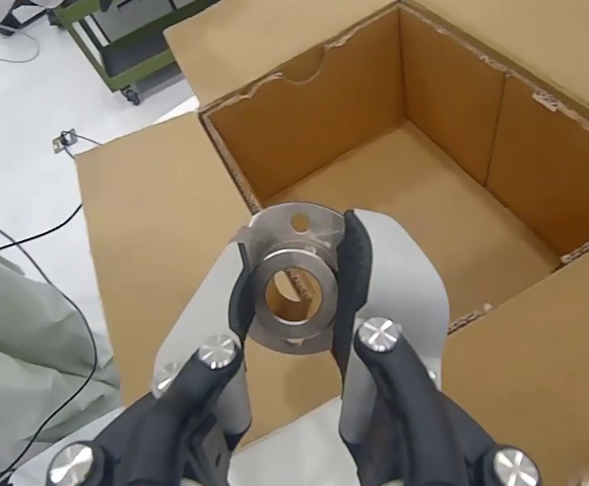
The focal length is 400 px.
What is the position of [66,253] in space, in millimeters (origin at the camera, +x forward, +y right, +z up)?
(1491, -849, -39)

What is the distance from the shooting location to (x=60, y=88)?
83.74 inches

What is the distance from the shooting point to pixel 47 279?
1.44 m

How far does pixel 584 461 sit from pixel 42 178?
205.1cm

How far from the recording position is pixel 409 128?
0.49 meters

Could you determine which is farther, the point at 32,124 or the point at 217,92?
the point at 32,124

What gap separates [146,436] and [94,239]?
285mm

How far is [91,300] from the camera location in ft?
4.45

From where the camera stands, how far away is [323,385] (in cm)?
22.8

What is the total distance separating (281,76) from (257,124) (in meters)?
0.06

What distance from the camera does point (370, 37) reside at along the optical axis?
1.282ft

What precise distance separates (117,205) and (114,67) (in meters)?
1.80

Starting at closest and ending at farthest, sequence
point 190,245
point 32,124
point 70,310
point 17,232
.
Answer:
point 190,245, point 70,310, point 17,232, point 32,124

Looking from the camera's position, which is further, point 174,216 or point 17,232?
point 17,232

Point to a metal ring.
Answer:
(294, 299)

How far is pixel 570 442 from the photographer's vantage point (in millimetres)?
177

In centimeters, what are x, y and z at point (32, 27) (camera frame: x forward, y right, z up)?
(267.4, -178.3, 146.0)

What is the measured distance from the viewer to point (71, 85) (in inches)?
82.95
